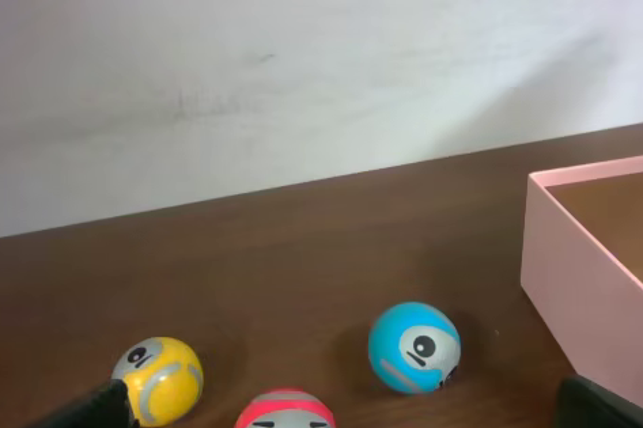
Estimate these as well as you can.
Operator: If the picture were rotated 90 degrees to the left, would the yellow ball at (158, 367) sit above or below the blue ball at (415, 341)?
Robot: Below
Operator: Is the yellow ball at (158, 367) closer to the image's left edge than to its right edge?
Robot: Yes
